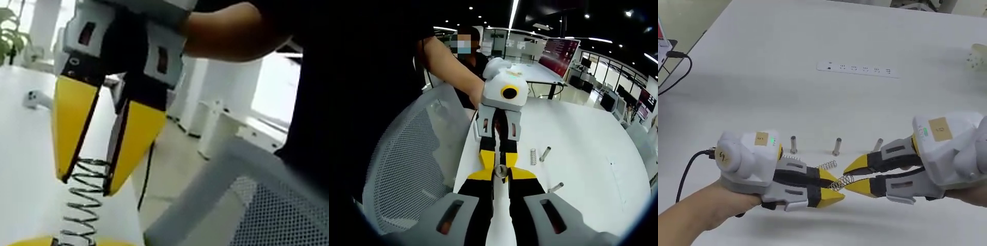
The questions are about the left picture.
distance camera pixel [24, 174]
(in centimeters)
32.1 cm
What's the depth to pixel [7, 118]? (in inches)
20.4 in
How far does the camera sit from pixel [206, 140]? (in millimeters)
3856 mm
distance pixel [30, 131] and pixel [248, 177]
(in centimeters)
44.6 cm
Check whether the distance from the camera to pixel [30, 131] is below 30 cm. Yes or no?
No
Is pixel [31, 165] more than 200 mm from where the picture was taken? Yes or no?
Yes
